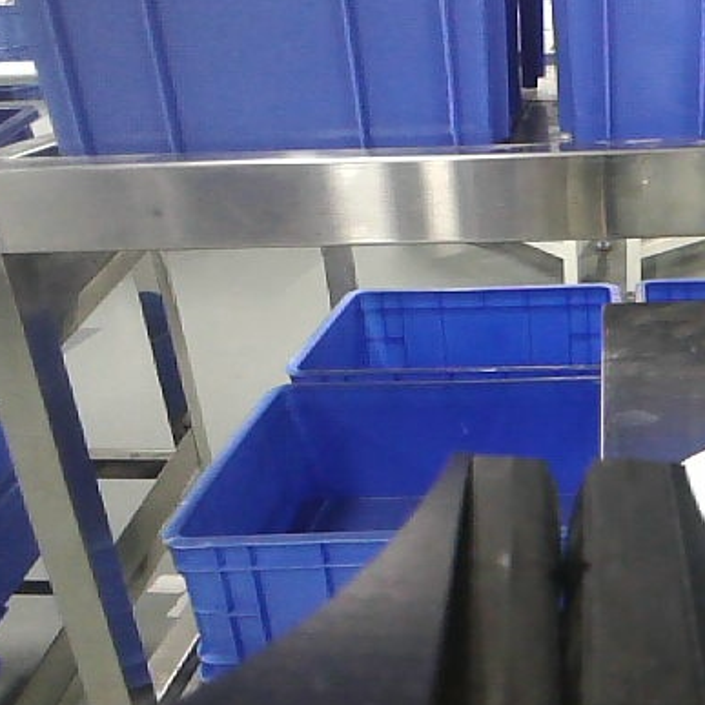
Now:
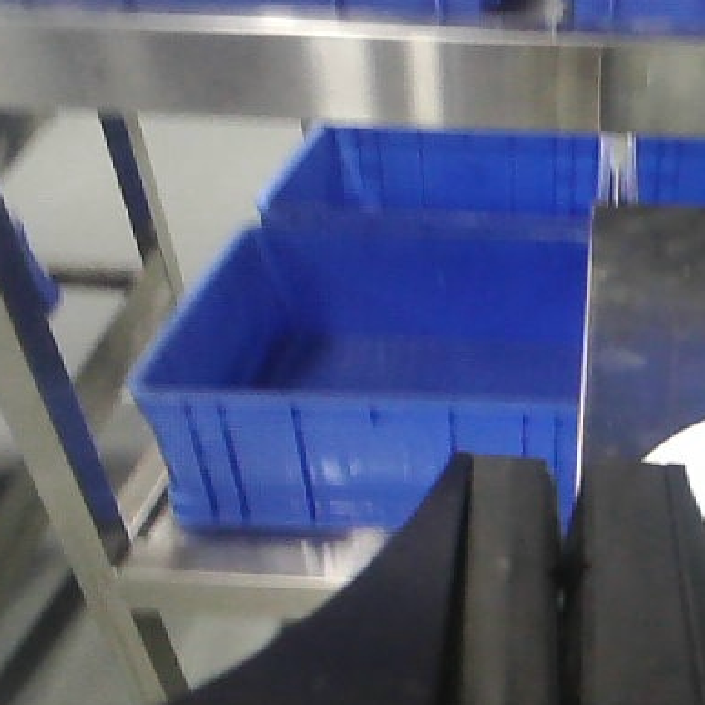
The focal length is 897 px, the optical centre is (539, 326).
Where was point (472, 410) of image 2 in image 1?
hidden
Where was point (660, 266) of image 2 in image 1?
[669, 347]
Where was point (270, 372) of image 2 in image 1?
[299, 531]
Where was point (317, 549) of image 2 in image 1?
hidden
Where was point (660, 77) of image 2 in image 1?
[655, 184]
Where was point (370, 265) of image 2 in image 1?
[396, 419]
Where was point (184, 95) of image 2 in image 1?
[231, 228]
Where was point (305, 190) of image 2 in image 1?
[333, 357]
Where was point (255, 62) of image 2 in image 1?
[295, 195]
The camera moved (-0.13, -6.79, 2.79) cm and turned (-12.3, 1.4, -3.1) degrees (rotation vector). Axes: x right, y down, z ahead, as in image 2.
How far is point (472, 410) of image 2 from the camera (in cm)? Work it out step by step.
In image 1: hidden, so can't triangulate
Depth ≈ 83.1 cm
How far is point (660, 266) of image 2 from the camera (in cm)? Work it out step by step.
In image 1: (669, 347)
Lens distortion: small
Corrected for the turn = (669, 347) rotated by (12.3, -1.4, 3.1) degrees = (653, 159)
Disparity in y = 159 − 266 = -107 px
Pixels from centre = 159 − 326 = -167 px
Depth = (focal length × move down − pixels from centre × move ahead) ÷ disparity = (897 × (-6.79) − (-167) × 2.79) ÷ (-107) = (-6090.63 − (-465.93)) ÷ (-107) = -5624.7 ÷ (-107) = 52.6 cm
